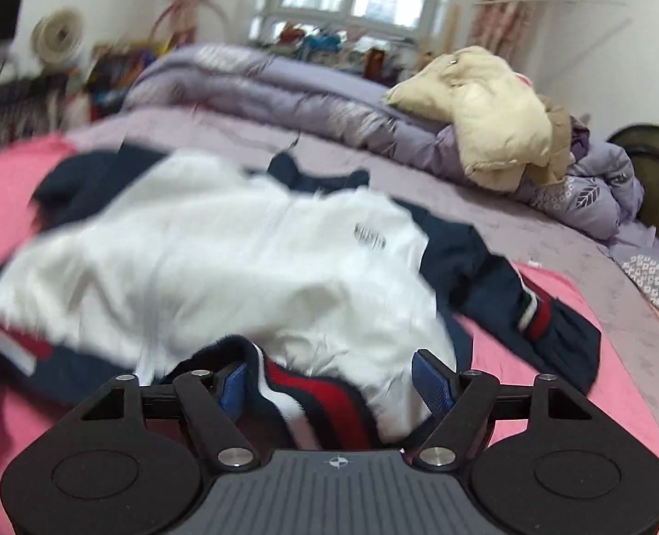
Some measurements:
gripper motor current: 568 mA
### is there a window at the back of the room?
yes, there is

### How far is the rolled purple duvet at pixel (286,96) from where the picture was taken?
90.8 cm

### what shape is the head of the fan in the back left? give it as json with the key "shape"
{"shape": "round"}

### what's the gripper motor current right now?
568 mA

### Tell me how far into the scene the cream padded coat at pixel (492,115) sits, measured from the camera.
74.1 cm

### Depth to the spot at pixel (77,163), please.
39.3 cm

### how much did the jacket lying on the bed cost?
can't tell from the photo

